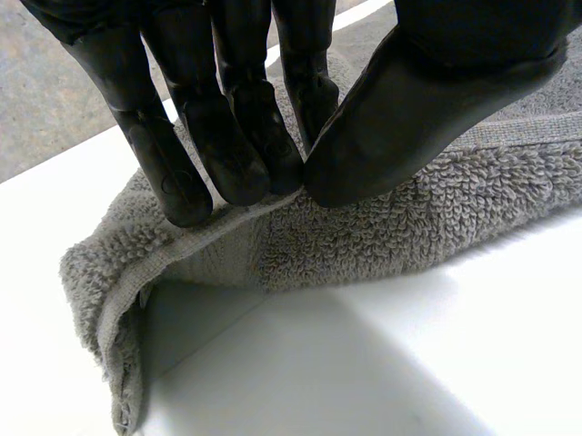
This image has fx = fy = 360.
From the viewpoint of this photo, the point at (7, 103) is 48.9cm away.
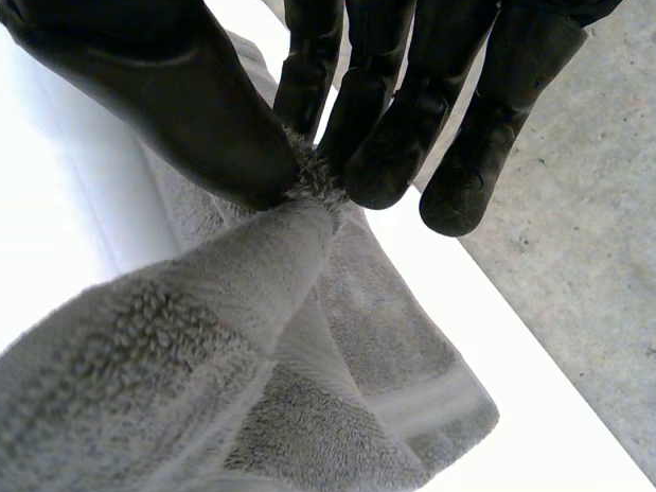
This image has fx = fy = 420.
From the viewpoint of this photo, the point at (652, 318) is 52.9cm away.
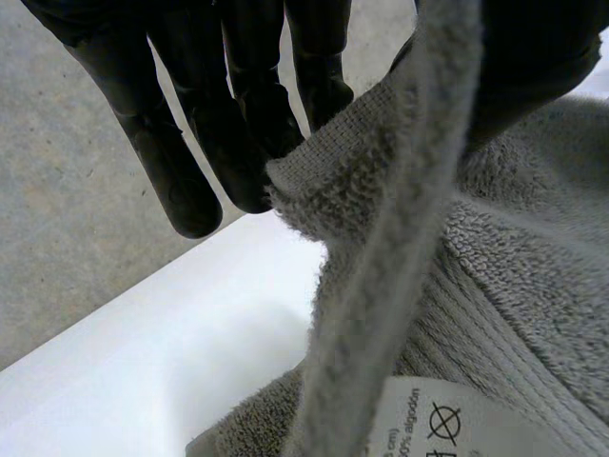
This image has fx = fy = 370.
From the viewpoint of this photo, the point at (256, 268) is 40.2cm away.
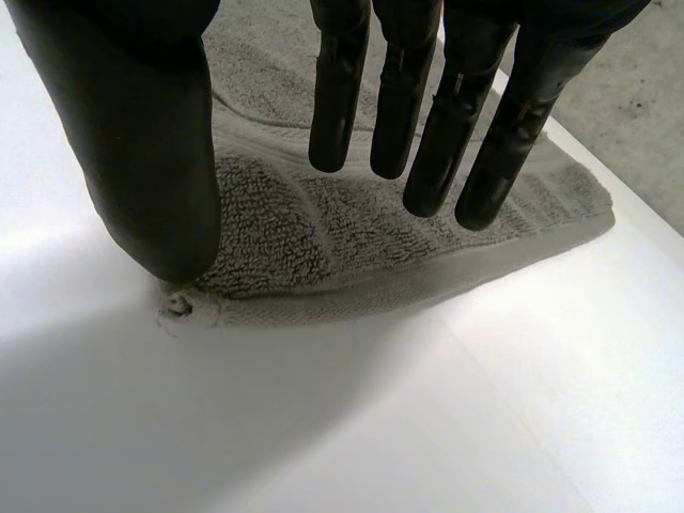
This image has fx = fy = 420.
From the viewpoint of this photo, the point at (460, 339) is 16.3cm away.
